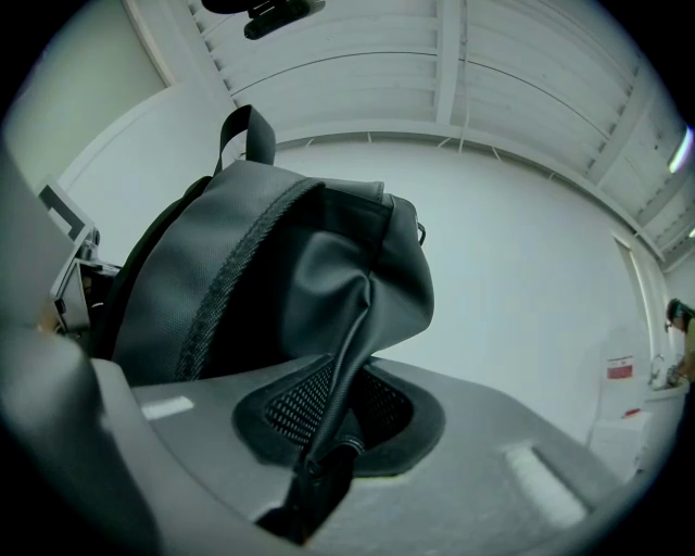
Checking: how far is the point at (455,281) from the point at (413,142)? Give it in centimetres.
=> approx. 117.1 centimetres
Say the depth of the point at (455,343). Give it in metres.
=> approx. 0.469 metres
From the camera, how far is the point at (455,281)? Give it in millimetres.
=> approx. 557 millimetres
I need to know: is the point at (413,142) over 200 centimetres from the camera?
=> no
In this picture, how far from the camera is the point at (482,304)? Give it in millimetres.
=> approx. 502 millimetres
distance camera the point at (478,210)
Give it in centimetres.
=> approx. 67.8 centimetres
